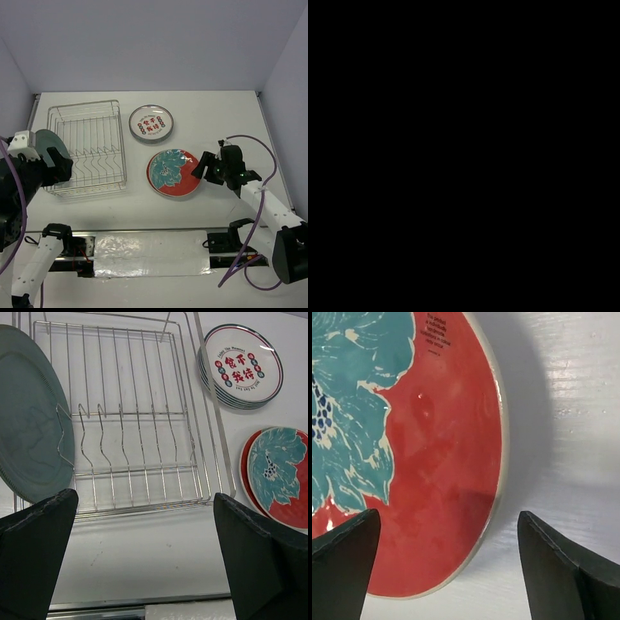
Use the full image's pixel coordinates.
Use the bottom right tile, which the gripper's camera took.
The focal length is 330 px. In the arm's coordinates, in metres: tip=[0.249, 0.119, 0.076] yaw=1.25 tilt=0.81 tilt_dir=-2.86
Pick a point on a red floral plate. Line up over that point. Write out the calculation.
Red floral plate: at (378, 429)
Spot straight below the gripper: (475, 502)
Gap right in the picture ≈ -0.075 m
Gap up in the picture ≈ 0.035 m
Picture right, in the arm's axes = (cos(yaw), sin(yaw)) = (cos(1.25), sin(1.25)) = (0.315, 0.949)
Picture up, in the arm's axes = (-sin(yaw), cos(yaw)) = (-0.949, 0.315)
Move = gap right × picture right + gap up × picture up = -0.075 × (0.315, 0.949) + 0.035 × (-0.949, 0.315) = (-0.057, -0.060) m
Goal = tip + move = (0.249, 0.119) + (-0.057, -0.060) = (0.192, 0.059) m
Distance to move = √((-0.057)² + (-0.060)²) = 0.083 m
Lined up to begin with (within 0.02 m)? 0.083 ≥ 0.02, so no
